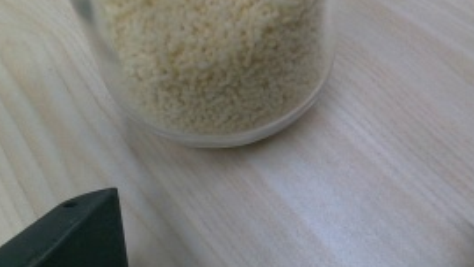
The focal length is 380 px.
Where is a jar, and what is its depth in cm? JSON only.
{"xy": [211, 36], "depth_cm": 11.0}
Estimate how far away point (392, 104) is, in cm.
16.2
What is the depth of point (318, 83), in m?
0.145
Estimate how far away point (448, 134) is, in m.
0.153
